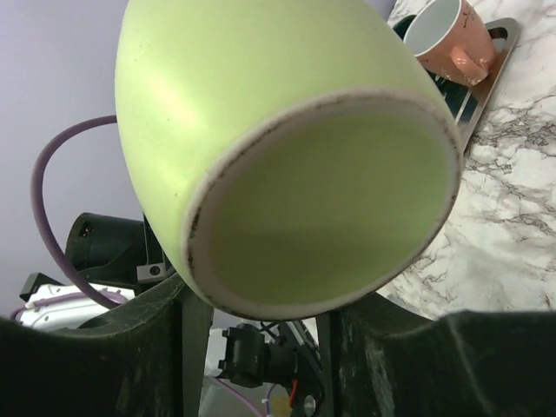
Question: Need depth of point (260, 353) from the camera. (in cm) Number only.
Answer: 55.0

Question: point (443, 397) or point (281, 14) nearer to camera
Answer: point (443, 397)

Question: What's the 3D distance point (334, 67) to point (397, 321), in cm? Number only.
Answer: 5.1

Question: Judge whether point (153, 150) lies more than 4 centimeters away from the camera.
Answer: yep

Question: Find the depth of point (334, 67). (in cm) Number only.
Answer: 6.0

